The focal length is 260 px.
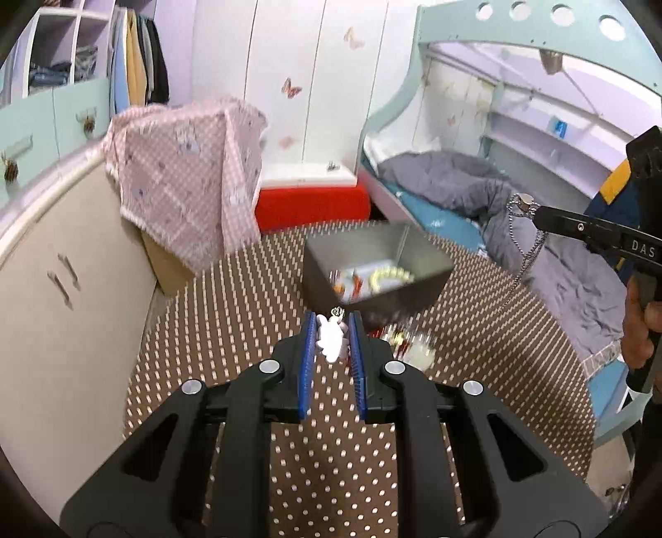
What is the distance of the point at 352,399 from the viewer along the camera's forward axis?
199mm

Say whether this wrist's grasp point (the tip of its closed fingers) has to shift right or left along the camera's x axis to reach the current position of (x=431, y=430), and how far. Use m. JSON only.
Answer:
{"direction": "right", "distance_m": 0.025}

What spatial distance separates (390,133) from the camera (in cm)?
160.4

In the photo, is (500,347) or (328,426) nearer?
(328,426)

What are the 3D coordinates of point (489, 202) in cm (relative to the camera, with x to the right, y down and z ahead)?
(73.4, -25.1, 101.9)

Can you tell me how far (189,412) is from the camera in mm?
52

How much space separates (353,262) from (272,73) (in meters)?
1.43

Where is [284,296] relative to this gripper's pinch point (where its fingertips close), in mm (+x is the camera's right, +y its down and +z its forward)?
(-55, 11, 156)

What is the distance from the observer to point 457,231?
1.04m

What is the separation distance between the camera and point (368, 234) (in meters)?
0.30

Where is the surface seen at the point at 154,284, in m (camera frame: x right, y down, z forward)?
(-0.852, 0.134, 1.010)

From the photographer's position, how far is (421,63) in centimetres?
129.0

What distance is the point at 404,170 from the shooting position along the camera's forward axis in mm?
1344

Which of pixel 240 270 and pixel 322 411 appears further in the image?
pixel 240 270

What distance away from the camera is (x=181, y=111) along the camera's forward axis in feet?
2.52

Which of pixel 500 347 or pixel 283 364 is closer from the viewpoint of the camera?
pixel 283 364

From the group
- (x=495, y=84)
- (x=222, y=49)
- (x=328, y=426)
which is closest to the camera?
(x=328, y=426)

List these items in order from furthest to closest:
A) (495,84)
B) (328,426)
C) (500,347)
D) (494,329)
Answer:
(495,84), (494,329), (500,347), (328,426)

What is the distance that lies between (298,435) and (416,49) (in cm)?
192.6

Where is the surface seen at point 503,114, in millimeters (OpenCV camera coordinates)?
(1391, -1154, 1496)

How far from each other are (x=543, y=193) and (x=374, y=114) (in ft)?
4.46

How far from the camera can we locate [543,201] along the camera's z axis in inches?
53.79

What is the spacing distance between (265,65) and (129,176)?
3.277ft

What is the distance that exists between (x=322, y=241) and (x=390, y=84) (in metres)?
1.63

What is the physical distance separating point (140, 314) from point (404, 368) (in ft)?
3.76

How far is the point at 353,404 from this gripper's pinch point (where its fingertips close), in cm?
11.5

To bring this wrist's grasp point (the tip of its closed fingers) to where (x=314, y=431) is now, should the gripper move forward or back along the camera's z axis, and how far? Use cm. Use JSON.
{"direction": "forward", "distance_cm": 4.1}
